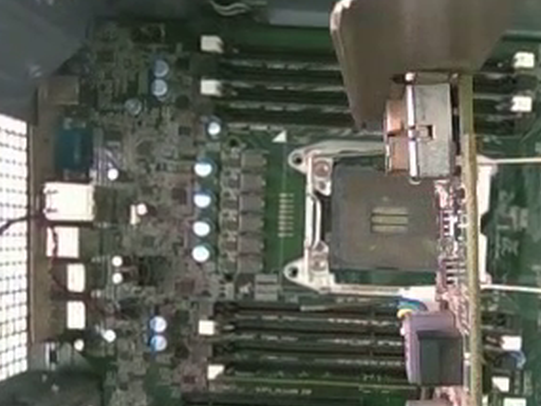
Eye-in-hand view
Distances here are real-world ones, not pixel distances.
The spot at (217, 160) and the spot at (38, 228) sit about 88 millimetres from each other.
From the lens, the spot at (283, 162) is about 378 millimetres away.
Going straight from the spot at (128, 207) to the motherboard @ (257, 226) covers 65 millimetres.
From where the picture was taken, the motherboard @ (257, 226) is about 376 millimetres away.
